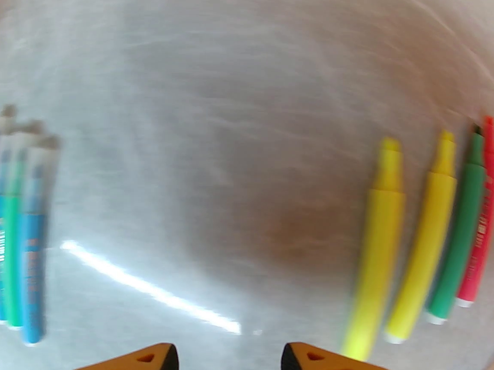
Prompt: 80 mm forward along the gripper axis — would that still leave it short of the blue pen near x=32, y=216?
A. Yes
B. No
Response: B

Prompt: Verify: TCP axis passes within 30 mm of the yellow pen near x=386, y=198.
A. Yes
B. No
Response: B

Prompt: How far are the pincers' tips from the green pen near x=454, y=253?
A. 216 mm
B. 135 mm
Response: B

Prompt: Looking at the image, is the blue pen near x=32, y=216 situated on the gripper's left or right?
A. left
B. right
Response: A

